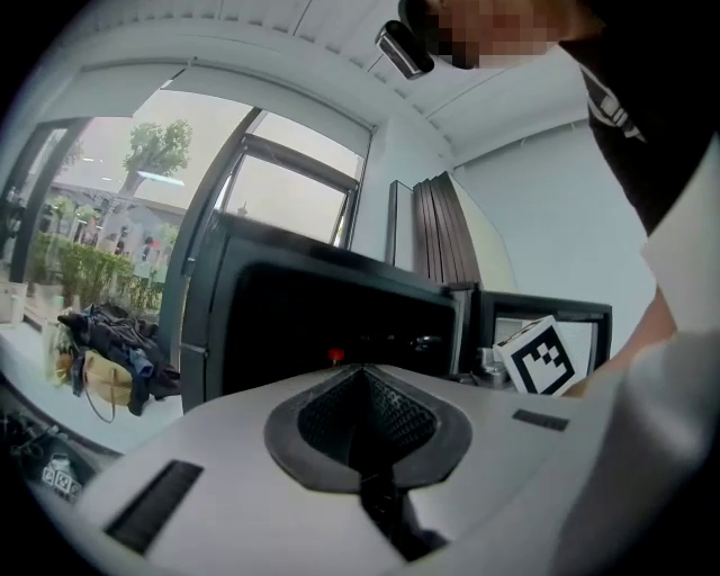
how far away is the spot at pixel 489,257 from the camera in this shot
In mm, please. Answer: ~723 mm
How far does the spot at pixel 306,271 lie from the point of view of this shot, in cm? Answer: ~14.2 cm
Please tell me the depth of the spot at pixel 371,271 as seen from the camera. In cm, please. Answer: ~18.0 cm
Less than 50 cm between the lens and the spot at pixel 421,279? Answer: yes
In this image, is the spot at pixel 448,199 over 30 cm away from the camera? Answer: yes
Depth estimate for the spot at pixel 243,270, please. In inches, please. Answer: ~4.4 in
